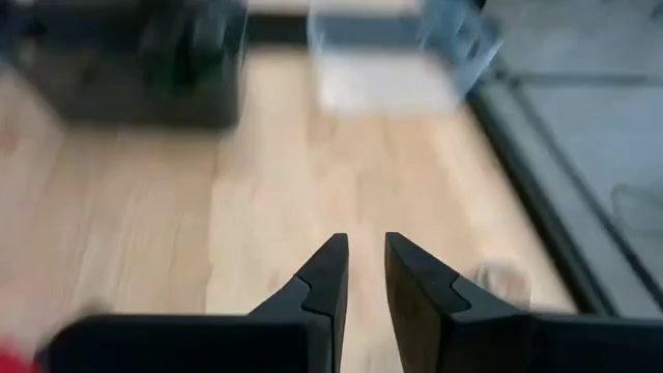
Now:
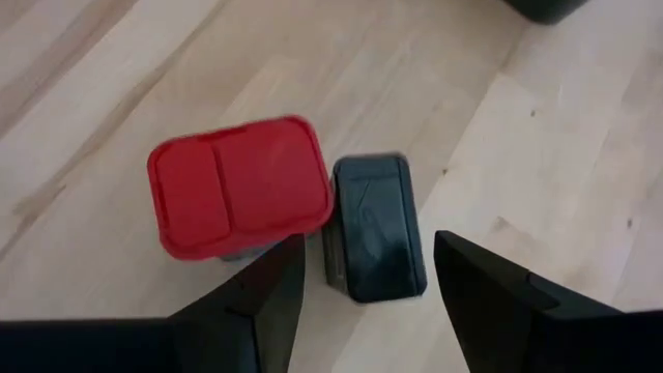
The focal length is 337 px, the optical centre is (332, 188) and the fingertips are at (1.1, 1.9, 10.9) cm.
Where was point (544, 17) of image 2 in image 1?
[227, 121]
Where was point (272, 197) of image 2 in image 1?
out of view
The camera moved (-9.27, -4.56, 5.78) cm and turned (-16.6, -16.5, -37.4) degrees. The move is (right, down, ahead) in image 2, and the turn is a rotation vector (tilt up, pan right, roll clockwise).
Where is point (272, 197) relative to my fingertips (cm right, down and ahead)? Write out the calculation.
Same point in image 1: out of view, so can't triangulate
Depth ≈ 12.7 cm
Right of the camera = (x - centre x) * depth / focal length = (272 - 332) * 12.7 / 337 = -2.3 cm
Down from the camera = (y - centre y) * depth / focal length = (197 - 188) * 12.7 / 337 = 0.3 cm
Offset = (right, down, depth) - fingertips = (-2.3, 0.3, 12.7) - (1.1, 1.9, 10.9) = (-3.4, -1.6, 1.8) cm
Between the fingers? no
